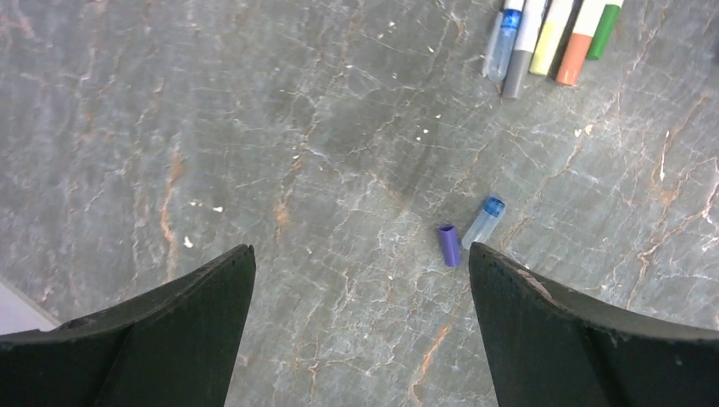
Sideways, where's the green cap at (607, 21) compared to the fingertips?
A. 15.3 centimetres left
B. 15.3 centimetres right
B

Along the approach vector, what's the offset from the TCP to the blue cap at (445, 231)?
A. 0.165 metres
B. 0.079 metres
B

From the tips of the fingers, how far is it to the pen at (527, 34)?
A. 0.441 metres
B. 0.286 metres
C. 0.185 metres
C

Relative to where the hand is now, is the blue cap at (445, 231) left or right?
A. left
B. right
B

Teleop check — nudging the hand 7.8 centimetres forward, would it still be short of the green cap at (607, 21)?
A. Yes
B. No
A

